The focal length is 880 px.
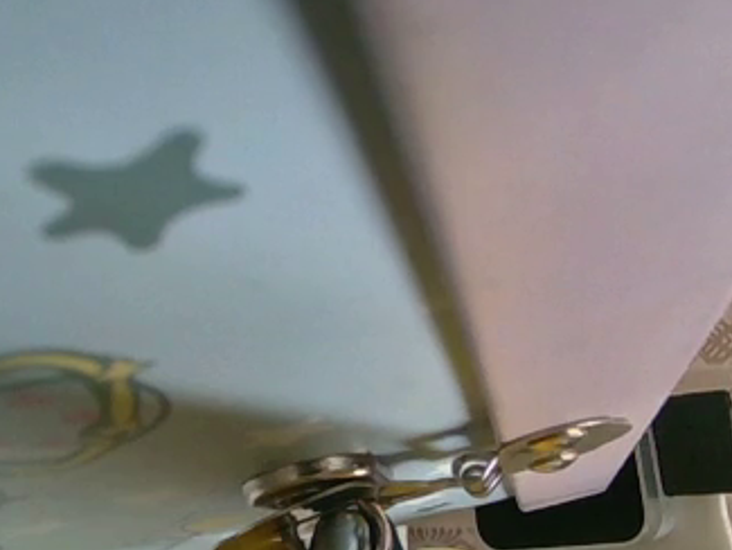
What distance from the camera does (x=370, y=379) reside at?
0.224 feet

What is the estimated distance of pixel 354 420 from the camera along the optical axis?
0.076m

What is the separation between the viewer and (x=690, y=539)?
19.5 centimetres

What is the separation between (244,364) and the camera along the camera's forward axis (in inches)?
2.43

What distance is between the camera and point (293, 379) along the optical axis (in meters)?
0.066

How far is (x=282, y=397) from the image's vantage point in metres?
0.068

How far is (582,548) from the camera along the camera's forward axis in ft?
0.650

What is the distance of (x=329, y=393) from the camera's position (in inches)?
2.73
